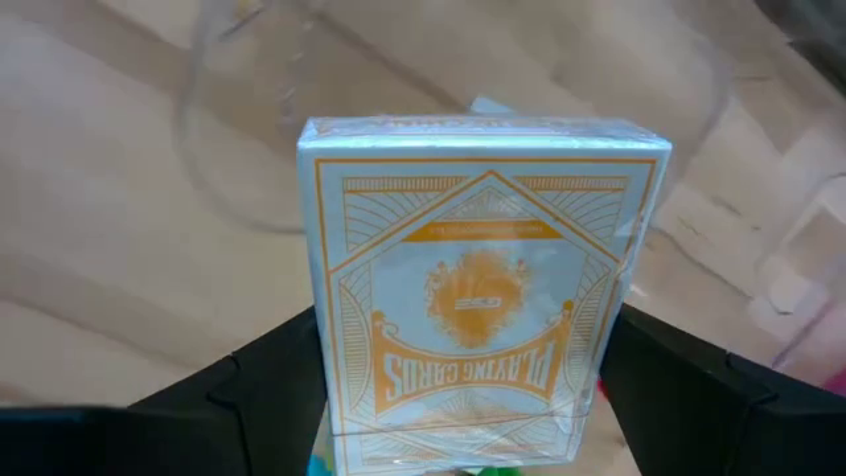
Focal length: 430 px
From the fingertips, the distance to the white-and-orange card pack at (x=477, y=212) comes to 4.1 cm.
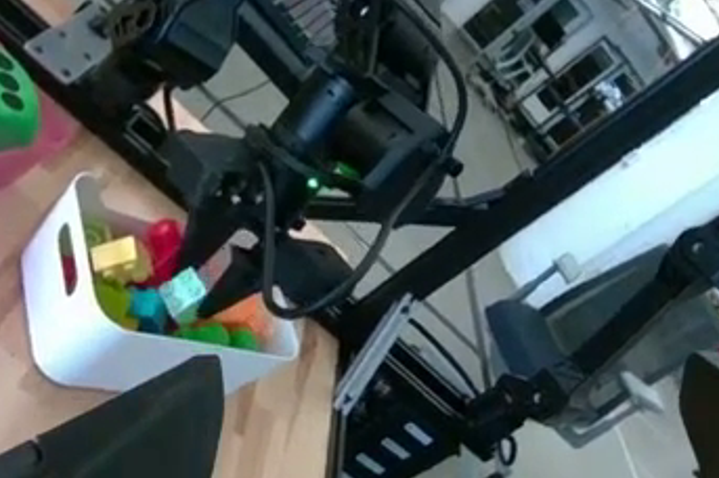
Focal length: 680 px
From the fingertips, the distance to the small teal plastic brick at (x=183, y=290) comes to 43.8 cm.
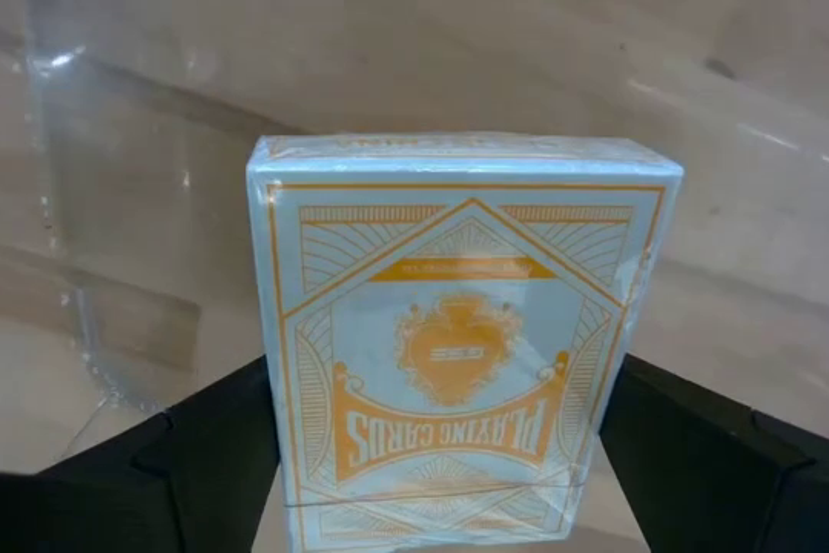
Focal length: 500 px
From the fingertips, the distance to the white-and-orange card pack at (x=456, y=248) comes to 4.1 cm.
